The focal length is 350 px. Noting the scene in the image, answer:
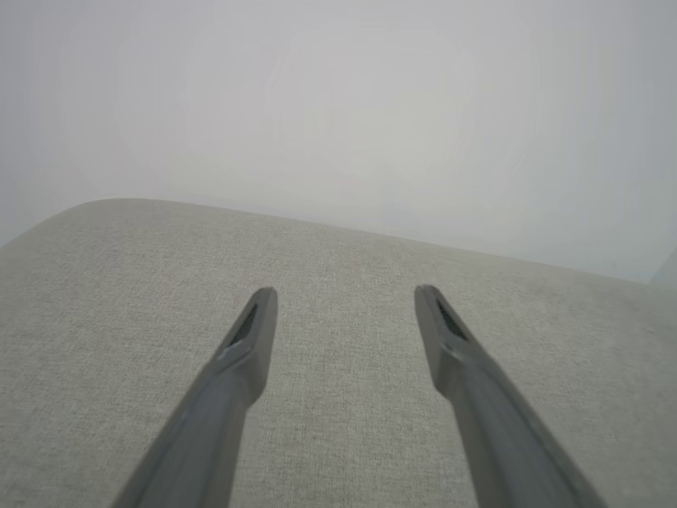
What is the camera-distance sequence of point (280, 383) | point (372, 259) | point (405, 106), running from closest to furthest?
point (280, 383)
point (372, 259)
point (405, 106)

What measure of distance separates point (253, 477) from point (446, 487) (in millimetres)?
107

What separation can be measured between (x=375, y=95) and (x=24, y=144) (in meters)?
0.587

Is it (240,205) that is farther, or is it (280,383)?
(240,205)

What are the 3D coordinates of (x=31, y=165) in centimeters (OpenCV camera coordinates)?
(-52.8, -15.2, 58.7)

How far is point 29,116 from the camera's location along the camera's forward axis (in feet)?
1.782

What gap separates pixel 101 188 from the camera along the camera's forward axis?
61.0 cm

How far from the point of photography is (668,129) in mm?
552

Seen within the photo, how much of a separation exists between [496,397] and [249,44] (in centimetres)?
55.6

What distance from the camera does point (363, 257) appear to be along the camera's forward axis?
15.54 inches

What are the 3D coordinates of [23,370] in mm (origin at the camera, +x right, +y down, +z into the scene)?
(-201, 75, 222)

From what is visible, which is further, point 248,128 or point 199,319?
point 248,128

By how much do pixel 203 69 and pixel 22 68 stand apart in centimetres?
27.7

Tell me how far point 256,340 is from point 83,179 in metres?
0.687

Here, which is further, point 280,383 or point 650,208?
point 650,208

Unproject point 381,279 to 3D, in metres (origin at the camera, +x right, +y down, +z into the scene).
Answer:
(0.043, 0.025, 0.357)

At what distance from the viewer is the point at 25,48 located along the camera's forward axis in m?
0.488

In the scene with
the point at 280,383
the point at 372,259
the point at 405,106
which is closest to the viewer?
the point at 280,383

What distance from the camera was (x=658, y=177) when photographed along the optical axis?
598 mm

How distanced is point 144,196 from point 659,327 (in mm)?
763

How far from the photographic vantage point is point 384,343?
0.278m

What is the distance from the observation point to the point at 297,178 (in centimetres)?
60.0

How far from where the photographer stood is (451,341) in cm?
8.2
